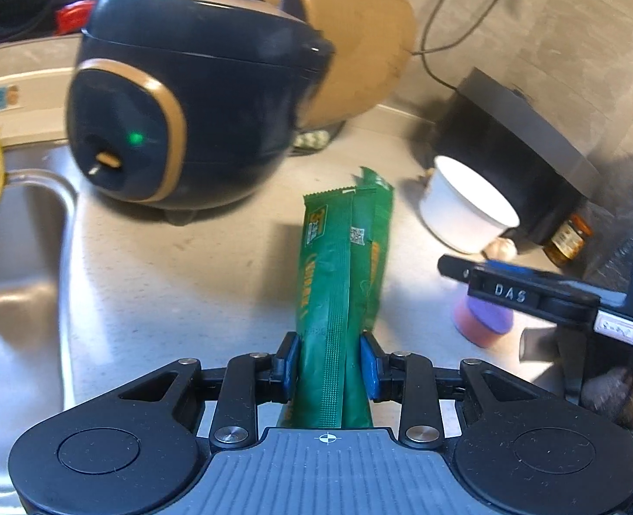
Operator: Give me the depth of the spot at pixel 506,362.
Robot: I'd estimate 30.3 centimeters.
Operator: Give me the depth of the spot at pixel 583,193.
Robot: I'd estimate 40.6 centimeters.
Operator: Give me the depth of the spot at pixel 326,376.
Robot: I'd estimate 12.1 centimeters.
Operator: Give me the depth of the spot at pixel 102,234.
Robot: I'd estimate 23.6 centimeters.
Operator: Give me the depth of the spot at pixel 131,321.
Robot: I'd estimate 19.8 centimeters.
Operator: Give me the depth of the spot at pixel 237,82.
Robot: I'd estimate 17.8 centimeters.
Operator: How far is the spot at pixel 113,223 from where the picture was taken?
Robot: Its depth is about 24.8 centimeters.
Operator: How far is the spot at pixel 113,223 from the spot at pixel 102,234?
Robot: That's roughly 1.7 centimeters.
